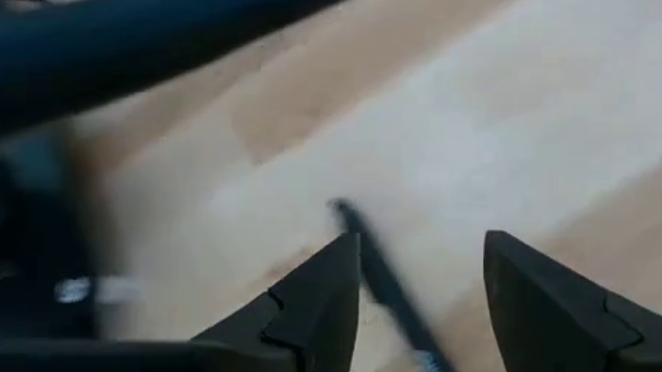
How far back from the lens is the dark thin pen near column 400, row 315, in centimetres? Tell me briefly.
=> Estimated at 17.9 centimeters.
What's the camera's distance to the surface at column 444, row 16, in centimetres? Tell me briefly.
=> Around 20.3 centimeters.
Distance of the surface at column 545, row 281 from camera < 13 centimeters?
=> yes
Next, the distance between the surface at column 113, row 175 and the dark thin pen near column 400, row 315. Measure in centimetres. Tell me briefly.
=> Estimated: 16.4 centimeters.
